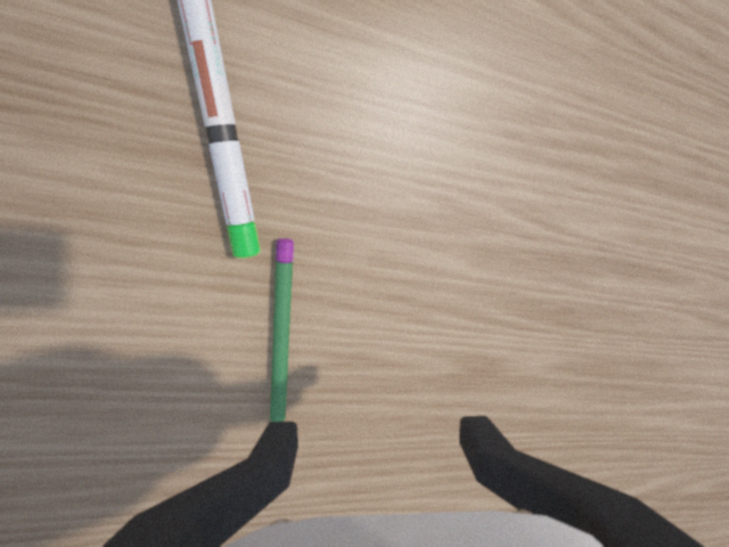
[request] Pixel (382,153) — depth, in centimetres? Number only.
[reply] 16.5
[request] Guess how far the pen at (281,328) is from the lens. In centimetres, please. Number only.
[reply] 16.3
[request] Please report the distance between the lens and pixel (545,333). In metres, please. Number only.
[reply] 0.217
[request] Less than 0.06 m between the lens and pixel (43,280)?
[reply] Nope.
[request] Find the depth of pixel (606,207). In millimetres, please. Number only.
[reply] 208
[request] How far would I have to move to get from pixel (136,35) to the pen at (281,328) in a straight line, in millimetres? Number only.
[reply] 116
